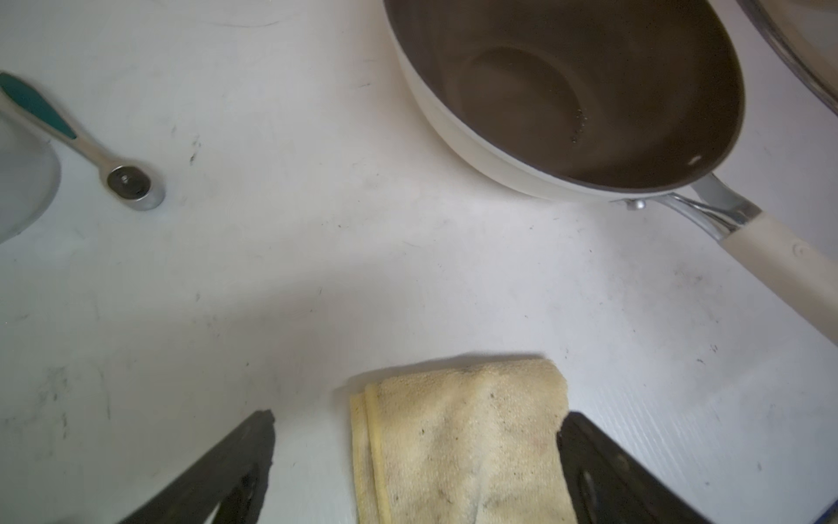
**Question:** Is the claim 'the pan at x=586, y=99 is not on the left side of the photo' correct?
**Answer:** yes

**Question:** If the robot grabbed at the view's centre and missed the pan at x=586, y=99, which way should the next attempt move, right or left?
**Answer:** right

